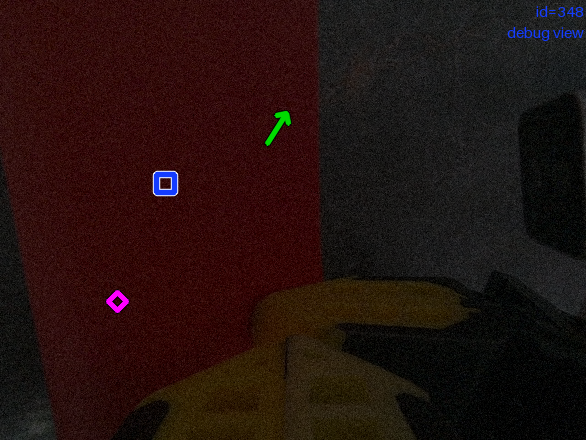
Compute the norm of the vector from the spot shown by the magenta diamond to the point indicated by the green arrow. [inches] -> 2.8 in
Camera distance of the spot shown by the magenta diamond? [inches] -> 3.5 in
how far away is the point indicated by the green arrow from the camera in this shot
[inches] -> 4.4 in
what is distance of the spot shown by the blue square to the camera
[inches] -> 3.6 in
